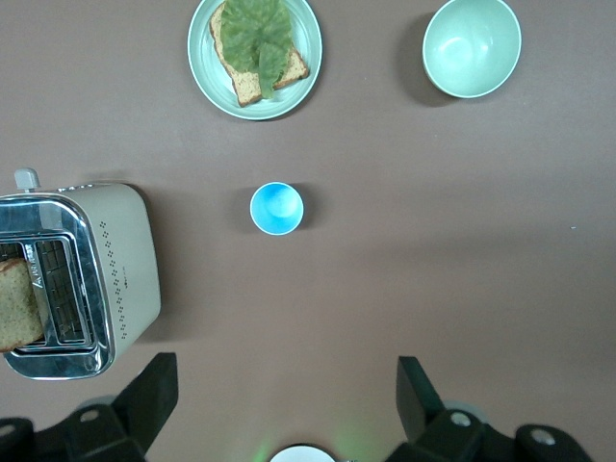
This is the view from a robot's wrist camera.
the spot at [294, 321] camera distance: 66 cm
the spot at [187, 180] camera range: 61 cm
real distance the spot at [275, 143] to the spot at [518, 296]: 49 cm
Distance (the spot at [294, 321], the spot at [187, 180]): 30 cm
the spot at [518, 296] observed depth: 65 cm
